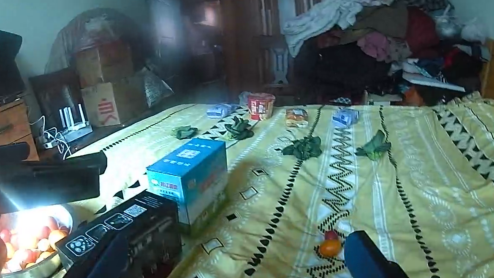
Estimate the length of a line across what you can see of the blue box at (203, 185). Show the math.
Physical size ≈ 15.7 cm
Edges: (173, 151), (221, 205)
Apparent size = √((221 − 173)² + (205 − 151)²) = 72 px
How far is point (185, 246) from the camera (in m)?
0.43
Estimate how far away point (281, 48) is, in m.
1.94
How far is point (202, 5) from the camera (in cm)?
285.5
